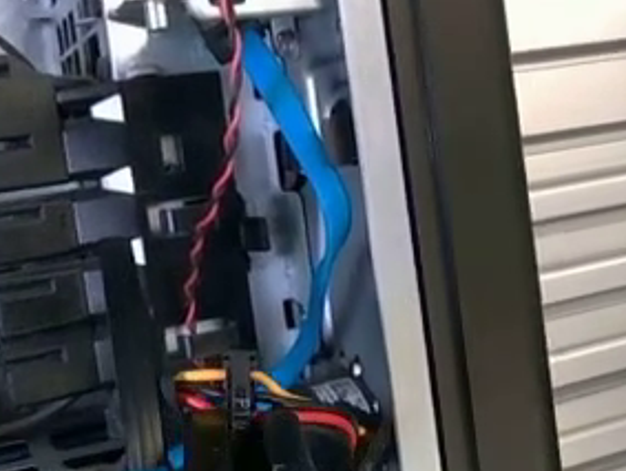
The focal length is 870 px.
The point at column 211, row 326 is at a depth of 24.9 cm.
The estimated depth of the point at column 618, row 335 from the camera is 46.4 cm.
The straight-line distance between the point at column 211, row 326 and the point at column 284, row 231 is 3.5 cm.
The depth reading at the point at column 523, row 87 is 43.4 cm.
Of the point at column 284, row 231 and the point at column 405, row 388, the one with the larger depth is the point at column 284, row 231.
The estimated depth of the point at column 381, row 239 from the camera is 19.9 cm.
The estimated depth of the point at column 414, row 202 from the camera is 20.3 cm.
